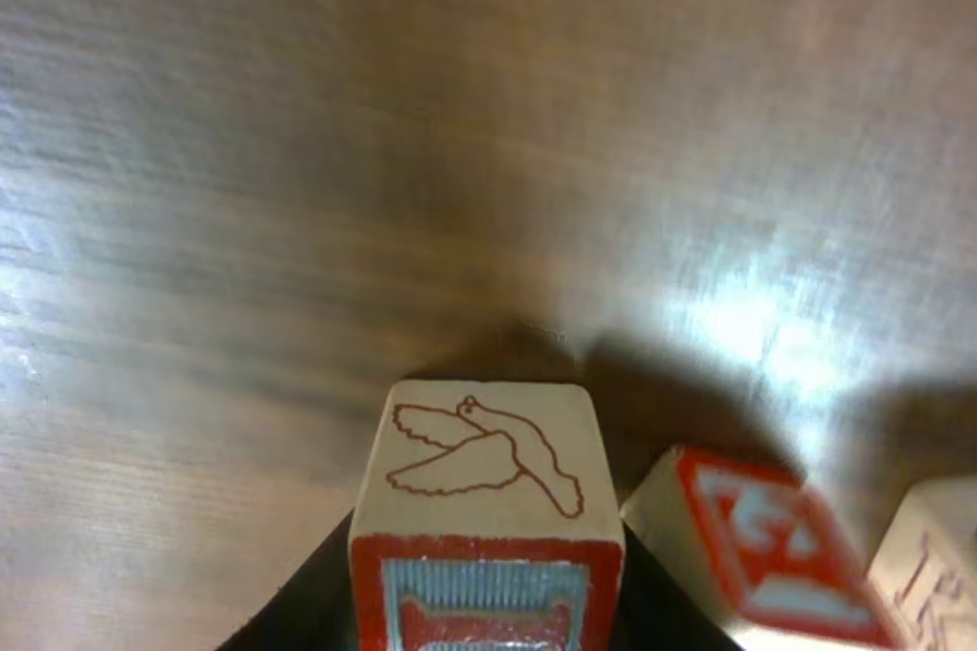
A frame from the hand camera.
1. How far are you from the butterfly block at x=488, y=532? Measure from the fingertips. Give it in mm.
30 mm away.
